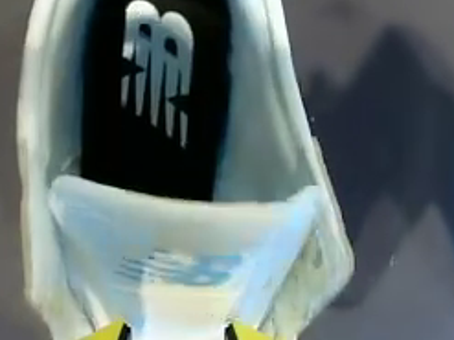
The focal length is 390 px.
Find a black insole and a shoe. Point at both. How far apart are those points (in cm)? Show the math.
Black insole: at (157, 83), depth ≈ 15.1 cm
Shoe: at (181, 215), depth ≈ 10.8 cm
Difference across the image ≈ 5.0 cm
Depth difference = 15.1 − 10.8 = 4.3 cm
Distance = √(difference across the image² + depth difference²) = √(5.0² + 4.3²) = 6.6 cm
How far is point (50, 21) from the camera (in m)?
0.103
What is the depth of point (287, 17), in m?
0.192
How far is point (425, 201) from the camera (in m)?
0.224
